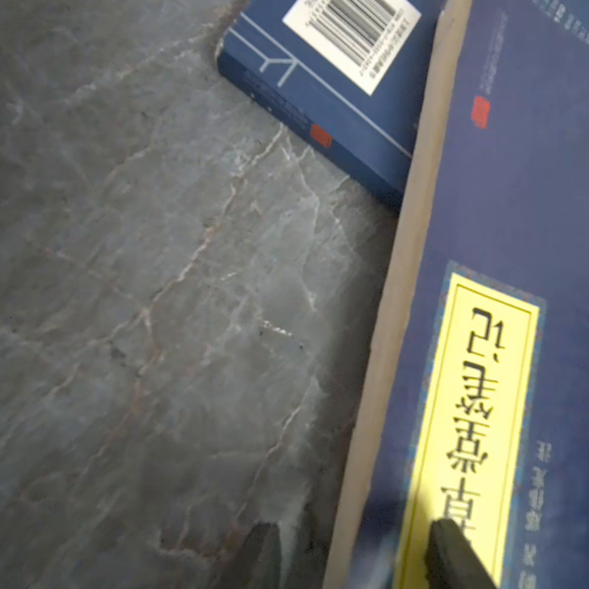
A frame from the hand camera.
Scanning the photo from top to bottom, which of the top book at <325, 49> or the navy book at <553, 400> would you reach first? The top book
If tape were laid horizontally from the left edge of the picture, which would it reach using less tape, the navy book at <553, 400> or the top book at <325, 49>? The top book
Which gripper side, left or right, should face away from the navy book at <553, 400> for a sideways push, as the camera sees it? Left
